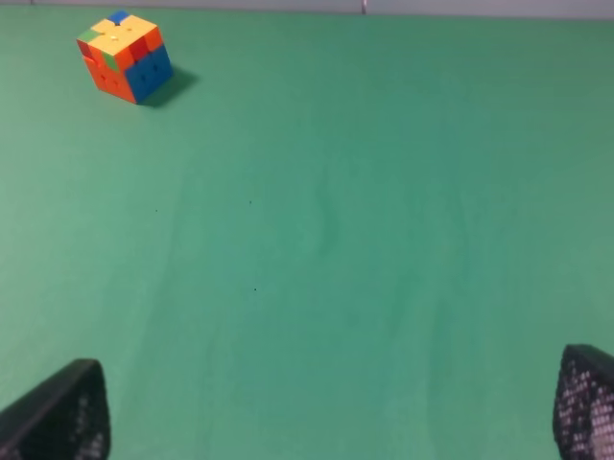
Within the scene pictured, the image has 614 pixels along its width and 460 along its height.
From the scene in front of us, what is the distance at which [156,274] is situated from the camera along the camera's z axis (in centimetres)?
46.0

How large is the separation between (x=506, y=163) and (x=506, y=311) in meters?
0.158

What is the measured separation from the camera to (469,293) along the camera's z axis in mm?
436

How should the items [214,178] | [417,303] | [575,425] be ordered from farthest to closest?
[214,178], [417,303], [575,425]

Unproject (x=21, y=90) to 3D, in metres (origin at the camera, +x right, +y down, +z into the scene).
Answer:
(-0.302, -0.148, 0.620)

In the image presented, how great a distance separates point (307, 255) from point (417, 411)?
148 millimetres

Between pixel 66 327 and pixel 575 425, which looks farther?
pixel 66 327

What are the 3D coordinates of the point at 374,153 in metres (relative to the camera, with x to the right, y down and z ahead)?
(0.060, -0.071, 0.539)

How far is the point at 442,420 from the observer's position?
374 millimetres

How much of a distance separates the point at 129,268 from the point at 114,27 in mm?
258

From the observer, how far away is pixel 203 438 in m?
0.374

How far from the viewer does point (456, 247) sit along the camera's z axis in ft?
1.523

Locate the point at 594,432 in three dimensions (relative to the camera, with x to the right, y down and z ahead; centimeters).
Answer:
(4.6, 3.3, 9.6)

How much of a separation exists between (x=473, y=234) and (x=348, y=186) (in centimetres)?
11.4

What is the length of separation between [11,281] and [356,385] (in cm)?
28.0

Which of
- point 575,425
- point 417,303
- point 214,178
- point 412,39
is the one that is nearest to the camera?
point 575,425

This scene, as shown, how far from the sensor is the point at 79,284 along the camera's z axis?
0.456 m

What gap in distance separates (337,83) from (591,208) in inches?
10.76

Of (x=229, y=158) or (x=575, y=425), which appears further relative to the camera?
(x=229, y=158)

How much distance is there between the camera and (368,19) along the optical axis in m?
0.686

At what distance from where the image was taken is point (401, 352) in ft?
1.333

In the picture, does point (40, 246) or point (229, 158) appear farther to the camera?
point (229, 158)

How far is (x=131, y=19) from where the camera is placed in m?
0.583
